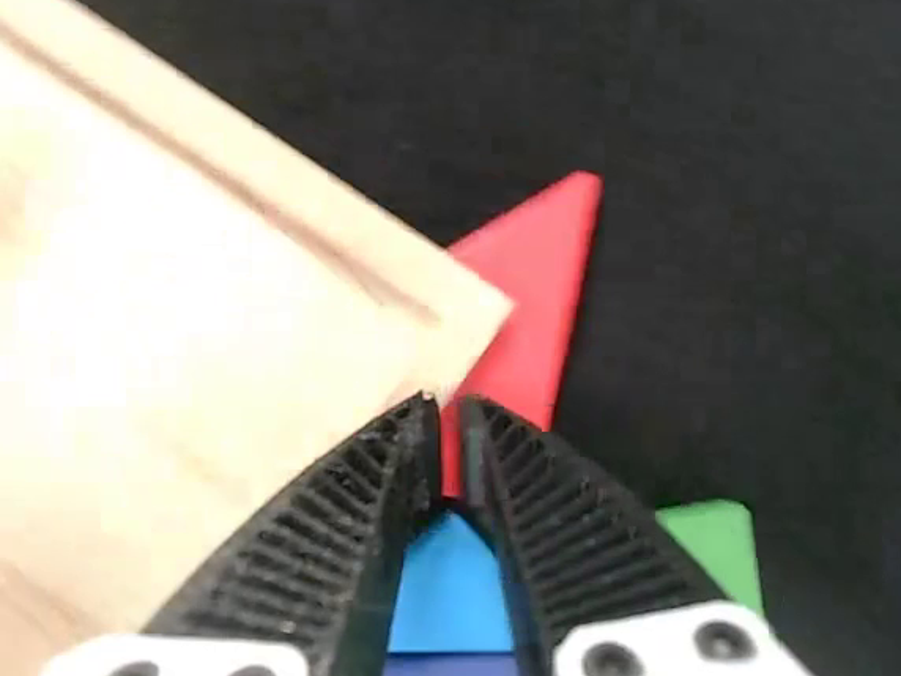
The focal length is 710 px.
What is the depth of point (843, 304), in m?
0.157
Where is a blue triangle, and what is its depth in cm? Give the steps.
Location: (449, 605)
Endpoints: (448, 516), (450, 651)
Size in the image = sqrt((450 - 448)^2 + (651 - 516)^2) = 135 px
Physical size: about 2.3 cm
Distance from the camera = focal length * physical size / size in the image = 710 * 2.3 / 135 = 12.1 cm
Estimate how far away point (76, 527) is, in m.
0.125
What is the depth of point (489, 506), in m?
0.110
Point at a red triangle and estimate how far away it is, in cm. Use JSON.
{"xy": [530, 251], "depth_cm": 13.6}
